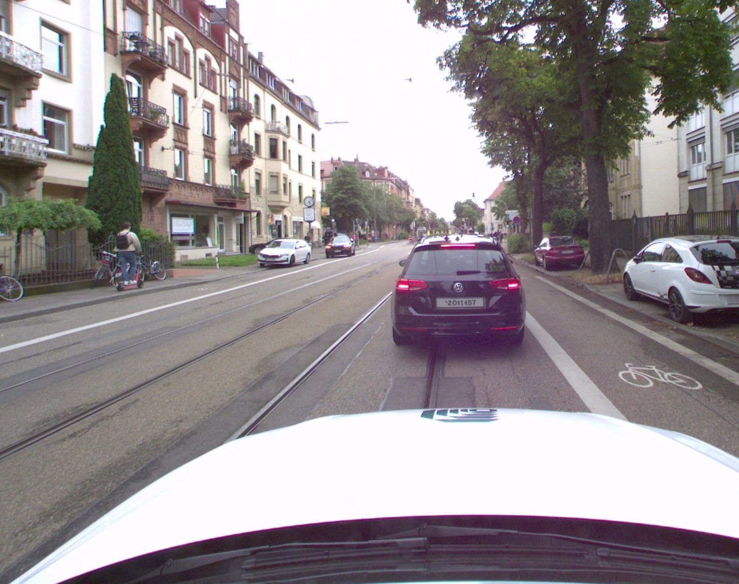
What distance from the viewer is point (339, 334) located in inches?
302

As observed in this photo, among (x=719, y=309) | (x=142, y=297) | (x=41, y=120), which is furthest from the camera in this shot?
(x=41, y=120)

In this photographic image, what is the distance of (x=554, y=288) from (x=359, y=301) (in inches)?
222

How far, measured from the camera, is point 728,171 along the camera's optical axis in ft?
70.4

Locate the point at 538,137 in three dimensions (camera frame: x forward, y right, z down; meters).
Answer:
(22.35, 8.81, -7.85)

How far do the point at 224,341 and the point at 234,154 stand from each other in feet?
114

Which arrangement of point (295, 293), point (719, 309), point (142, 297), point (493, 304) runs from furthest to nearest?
point (142, 297) → point (295, 293) → point (719, 309) → point (493, 304)

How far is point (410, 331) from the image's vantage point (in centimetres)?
574

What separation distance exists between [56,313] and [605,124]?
15514 millimetres

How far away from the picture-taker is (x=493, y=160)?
3413cm

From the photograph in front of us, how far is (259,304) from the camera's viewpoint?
37.3ft

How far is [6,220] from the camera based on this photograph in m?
15.3

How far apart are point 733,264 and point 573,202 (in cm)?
3422

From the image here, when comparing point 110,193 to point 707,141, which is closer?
point 110,193

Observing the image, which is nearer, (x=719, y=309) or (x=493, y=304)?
(x=493, y=304)

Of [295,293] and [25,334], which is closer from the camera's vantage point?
[25,334]

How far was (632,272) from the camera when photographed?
31.0 ft

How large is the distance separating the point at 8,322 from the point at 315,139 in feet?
170

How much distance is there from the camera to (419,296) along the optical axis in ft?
18.8

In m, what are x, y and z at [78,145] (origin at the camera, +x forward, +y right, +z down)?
(23.63, -13.10, -6.81)

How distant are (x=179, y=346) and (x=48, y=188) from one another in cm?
2016

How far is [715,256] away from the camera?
6901mm

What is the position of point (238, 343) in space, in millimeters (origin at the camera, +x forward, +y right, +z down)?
(7362, -1802, 694)
